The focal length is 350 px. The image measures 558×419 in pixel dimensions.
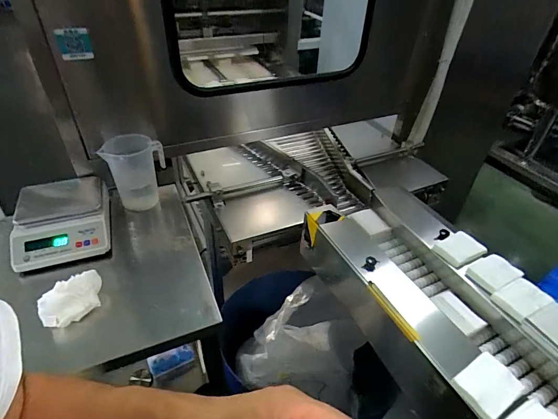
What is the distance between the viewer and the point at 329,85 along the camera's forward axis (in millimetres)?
1065

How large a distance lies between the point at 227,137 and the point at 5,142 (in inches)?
47.70

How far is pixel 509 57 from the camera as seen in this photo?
136.9 centimetres

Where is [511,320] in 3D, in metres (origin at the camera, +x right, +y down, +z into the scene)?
(0.467, 0.223, 0.705)

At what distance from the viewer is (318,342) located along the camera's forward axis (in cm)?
87.5

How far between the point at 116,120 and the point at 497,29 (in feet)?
4.607

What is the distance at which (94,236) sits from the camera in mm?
784

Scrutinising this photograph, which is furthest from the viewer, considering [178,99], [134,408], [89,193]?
[178,99]

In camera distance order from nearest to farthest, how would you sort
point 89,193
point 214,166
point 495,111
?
point 89,193, point 214,166, point 495,111

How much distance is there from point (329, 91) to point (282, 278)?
2.322 ft

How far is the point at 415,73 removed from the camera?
1235 mm

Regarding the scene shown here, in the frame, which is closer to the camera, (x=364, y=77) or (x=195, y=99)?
(x=195, y=99)

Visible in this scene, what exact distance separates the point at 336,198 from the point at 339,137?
30.0cm

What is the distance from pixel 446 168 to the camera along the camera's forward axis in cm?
174.6

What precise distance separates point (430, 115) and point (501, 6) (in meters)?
0.438

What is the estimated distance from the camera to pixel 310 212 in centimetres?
90.8

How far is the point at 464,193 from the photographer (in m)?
1.806

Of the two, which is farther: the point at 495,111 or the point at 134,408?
the point at 495,111

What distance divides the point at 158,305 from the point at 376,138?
99.9 centimetres

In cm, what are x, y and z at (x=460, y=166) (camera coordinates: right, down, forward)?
(89.8, -21.3, 173.6)

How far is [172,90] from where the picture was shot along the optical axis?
39.75 inches

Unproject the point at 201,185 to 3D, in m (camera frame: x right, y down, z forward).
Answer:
(-0.247, -0.076, 1.112)
